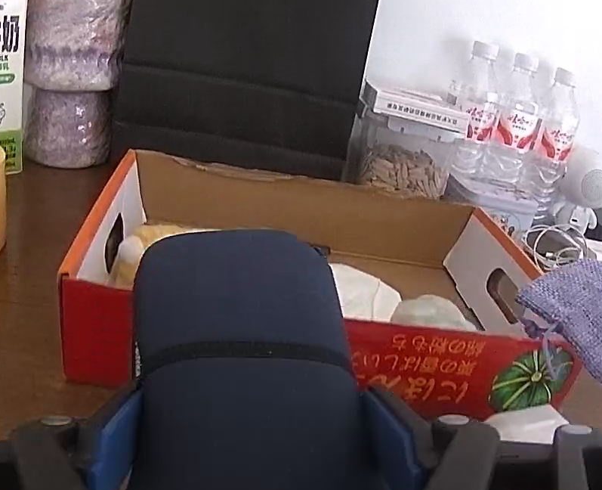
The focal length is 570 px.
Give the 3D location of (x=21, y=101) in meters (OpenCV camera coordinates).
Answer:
(-0.289, -0.152, 0.525)

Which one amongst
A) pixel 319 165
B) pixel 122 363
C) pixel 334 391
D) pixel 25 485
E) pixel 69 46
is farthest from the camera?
pixel 319 165

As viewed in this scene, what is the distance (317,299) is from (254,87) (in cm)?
46.4

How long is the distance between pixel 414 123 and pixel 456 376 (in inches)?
12.78

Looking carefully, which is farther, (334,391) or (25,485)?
(334,391)

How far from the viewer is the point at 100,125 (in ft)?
1.955

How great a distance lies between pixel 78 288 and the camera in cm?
27.0

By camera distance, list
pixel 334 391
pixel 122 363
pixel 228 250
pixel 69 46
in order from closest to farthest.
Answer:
1. pixel 334 391
2. pixel 228 250
3. pixel 122 363
4. pixel 69 46

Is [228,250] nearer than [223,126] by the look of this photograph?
Yes

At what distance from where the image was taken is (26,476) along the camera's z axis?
0.244ft

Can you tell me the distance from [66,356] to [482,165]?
0.559 metres

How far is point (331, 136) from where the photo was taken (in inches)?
23.42

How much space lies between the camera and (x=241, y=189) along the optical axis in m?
0.492

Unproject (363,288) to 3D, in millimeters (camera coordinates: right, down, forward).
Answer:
(50, 35, 450)

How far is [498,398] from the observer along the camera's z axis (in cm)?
33.4

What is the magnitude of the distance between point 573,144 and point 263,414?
738 millimetres

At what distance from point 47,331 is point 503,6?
645 millimetres

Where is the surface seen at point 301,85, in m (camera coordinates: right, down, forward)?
(0.001, -0.166, 0.572)

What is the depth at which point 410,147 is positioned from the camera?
1.968 feet

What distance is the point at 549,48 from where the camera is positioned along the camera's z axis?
678 mm

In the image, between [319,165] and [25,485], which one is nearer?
[25,485]

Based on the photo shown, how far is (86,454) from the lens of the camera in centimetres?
9.1

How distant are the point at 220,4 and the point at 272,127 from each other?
5.59 inches
